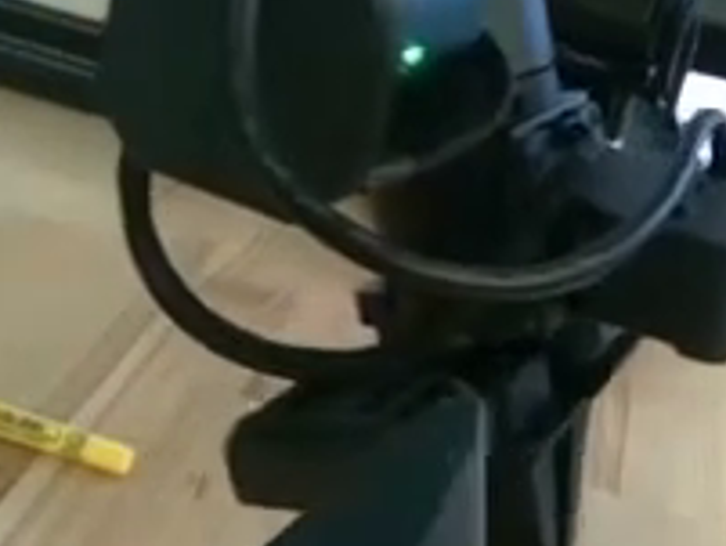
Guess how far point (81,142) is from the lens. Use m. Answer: 0.581 m
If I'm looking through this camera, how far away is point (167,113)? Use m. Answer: 0.230 m
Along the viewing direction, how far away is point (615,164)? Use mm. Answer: 304 mm
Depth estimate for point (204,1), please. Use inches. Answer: 8.7 in
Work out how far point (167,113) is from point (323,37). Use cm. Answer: 3.5 cm
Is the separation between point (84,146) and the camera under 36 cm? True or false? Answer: false
